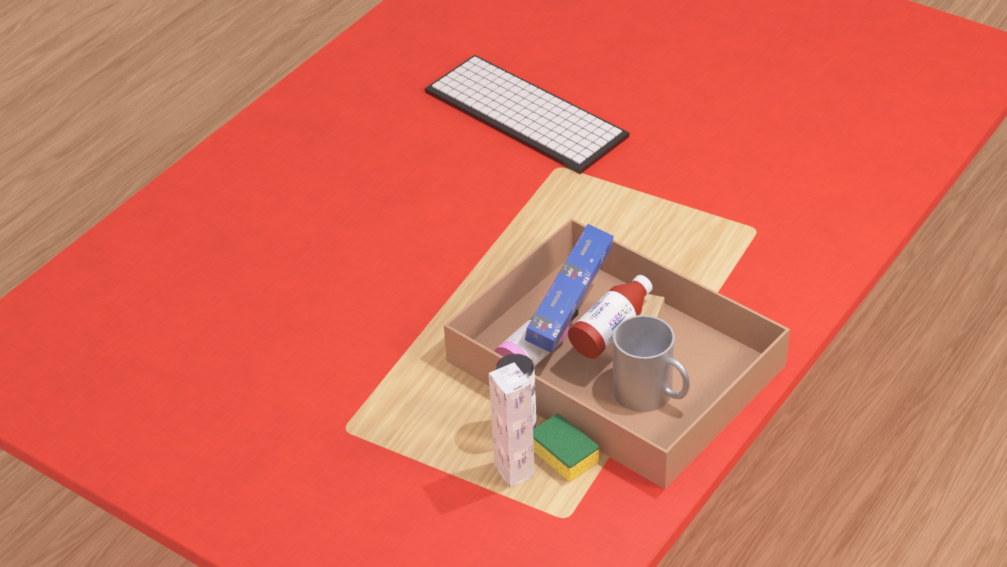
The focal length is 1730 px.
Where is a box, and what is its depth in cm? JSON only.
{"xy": [569, 288], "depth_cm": 251.4}
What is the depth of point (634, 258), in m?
2.63
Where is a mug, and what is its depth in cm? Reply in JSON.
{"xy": [645, 364], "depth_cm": 241.1}
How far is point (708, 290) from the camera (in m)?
2.55
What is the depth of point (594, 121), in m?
2.95
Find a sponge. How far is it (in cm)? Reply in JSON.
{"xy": [564, 447], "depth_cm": 239.3}
